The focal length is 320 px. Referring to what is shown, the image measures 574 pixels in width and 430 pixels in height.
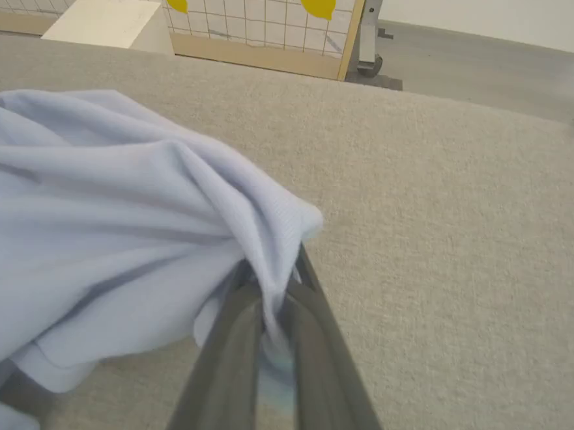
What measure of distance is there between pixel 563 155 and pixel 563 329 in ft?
0.569

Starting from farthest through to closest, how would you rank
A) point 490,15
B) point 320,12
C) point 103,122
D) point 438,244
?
point 490,15 > point 320,12 > point 438,244 > point 103,122

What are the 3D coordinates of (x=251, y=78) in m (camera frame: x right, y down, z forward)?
(-0.036, -0.140, 0.323)

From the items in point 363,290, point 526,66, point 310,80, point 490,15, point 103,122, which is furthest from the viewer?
point 526,66

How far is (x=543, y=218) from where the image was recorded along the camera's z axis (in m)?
0.265

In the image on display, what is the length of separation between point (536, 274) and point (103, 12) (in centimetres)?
94.9

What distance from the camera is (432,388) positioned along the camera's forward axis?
195 mm

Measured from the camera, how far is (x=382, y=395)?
19.0 cm

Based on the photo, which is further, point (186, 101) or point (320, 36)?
point (320, 36)

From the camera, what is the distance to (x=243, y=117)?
0.290m

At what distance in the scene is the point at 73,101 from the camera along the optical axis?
19.0 centimetres

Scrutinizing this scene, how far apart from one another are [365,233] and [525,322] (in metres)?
0.118

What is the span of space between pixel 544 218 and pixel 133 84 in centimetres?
37.7

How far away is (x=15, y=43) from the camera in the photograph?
0.326 m

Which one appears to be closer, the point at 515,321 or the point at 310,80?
the point at 515,321

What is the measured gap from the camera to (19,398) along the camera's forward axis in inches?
6.75

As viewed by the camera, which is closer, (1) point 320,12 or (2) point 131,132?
(2) point 131,132

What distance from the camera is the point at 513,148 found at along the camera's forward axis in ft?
0.997

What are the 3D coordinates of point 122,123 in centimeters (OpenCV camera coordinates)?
(-9.4, -5.3, 17.9)

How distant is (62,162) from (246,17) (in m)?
0.746

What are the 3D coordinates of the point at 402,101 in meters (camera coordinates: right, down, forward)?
(0.115, -0.113, 0.325)

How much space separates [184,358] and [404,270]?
0.155m

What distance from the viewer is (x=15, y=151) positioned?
164mm
